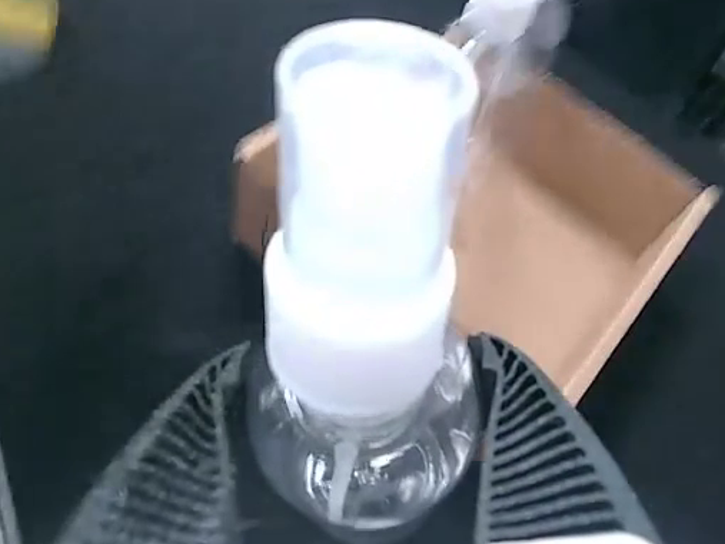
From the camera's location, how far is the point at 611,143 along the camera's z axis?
30.6 centimetres

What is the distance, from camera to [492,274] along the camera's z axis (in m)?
0.30

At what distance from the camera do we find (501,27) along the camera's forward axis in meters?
0.23

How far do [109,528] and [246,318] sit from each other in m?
0.19

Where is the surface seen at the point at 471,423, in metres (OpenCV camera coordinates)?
(0.019, 0.026, 0.110)

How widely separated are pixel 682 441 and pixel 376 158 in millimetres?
251

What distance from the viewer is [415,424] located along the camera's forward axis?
0.10 m

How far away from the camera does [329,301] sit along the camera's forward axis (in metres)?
0.09

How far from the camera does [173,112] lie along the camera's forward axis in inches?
13.14

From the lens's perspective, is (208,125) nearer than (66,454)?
No

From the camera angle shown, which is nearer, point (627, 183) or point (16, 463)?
point (16, 463)

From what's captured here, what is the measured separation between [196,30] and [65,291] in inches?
7.16

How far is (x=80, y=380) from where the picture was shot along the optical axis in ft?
0.81

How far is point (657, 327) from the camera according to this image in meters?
0.30

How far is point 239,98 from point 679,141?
0.26 metres

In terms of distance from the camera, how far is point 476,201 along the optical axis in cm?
32.8

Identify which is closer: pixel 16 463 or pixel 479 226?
pixel 16 463

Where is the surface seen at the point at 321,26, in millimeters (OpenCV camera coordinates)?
(-25, -148, 394)

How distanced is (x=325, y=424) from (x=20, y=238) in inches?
8.85

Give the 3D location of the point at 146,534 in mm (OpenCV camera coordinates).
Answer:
(-27, 33, 83)

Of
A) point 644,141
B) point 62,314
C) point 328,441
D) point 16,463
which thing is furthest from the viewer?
point 644,141

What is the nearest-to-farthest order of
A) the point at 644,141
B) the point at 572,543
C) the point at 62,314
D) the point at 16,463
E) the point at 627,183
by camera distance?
the point at 572,543 < the point at 16,463 < the point at 62,314 < the point at 627,183 < the point at 644,141

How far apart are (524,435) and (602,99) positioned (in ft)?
1.16
